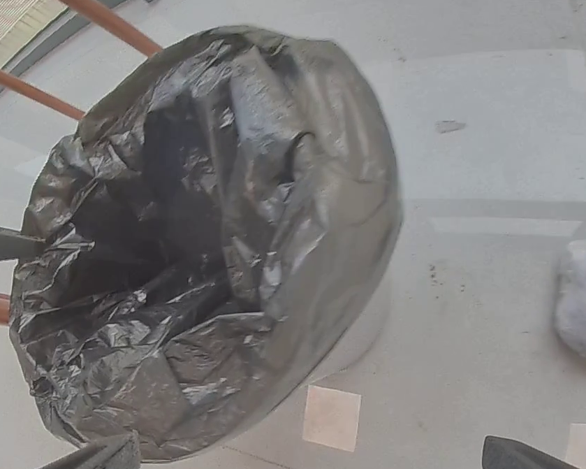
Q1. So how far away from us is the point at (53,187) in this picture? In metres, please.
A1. 0.228 m

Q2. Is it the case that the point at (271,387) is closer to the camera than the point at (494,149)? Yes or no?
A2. yes

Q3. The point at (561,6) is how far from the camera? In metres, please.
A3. 0.314 m

